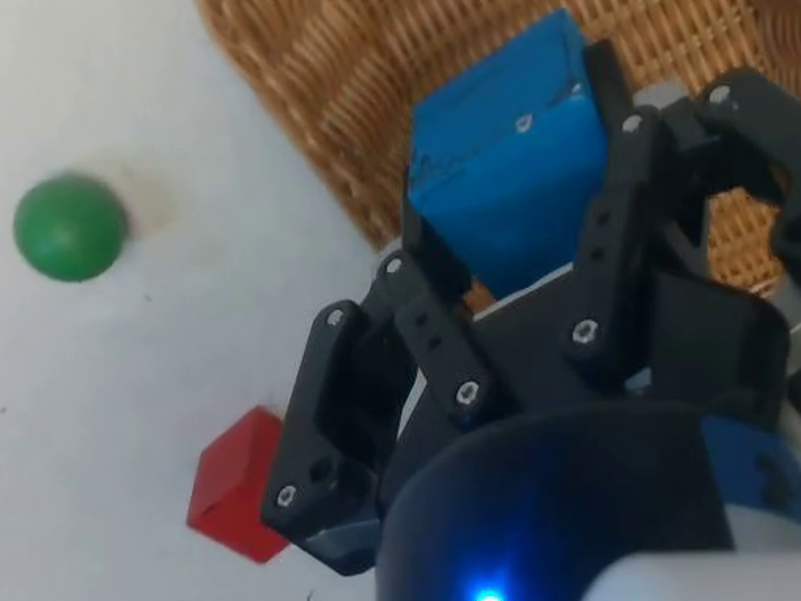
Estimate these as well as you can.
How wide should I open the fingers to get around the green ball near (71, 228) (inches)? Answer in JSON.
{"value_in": 1.7}
